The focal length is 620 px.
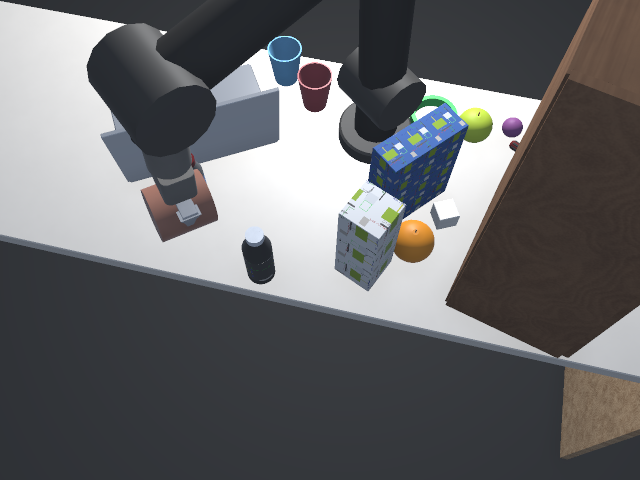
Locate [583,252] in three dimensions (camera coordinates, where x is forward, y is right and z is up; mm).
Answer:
(759, 324, -15)

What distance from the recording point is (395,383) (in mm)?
1747

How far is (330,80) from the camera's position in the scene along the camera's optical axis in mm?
1193

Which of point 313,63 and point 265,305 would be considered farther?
point 265,305

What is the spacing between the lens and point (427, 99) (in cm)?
125.0

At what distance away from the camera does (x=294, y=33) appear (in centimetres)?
233.2

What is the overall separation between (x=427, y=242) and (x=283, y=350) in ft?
2.76

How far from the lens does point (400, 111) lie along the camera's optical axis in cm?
109.0

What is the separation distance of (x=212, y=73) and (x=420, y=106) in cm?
62.9

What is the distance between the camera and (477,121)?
1.18m

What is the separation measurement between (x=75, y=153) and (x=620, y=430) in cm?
128.0

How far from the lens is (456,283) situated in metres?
1.00

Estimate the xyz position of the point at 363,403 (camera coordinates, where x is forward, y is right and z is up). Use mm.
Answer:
(1721, 121, -456)

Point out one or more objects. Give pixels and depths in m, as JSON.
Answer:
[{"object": "bottle", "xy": [258, 256], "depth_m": 0.996}, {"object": "cup", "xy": [314, 79], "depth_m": 1.247}]

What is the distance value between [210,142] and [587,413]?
1136mm

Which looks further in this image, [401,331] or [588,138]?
[401,331]

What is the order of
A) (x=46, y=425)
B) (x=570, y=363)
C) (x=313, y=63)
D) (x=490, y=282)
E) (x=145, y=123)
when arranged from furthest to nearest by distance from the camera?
(x=46, y=425)
(x=313, y=63)
(x=570, y=363)
(x=490, y=282)
(x=145, y=123)

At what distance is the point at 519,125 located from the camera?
3.957 feet
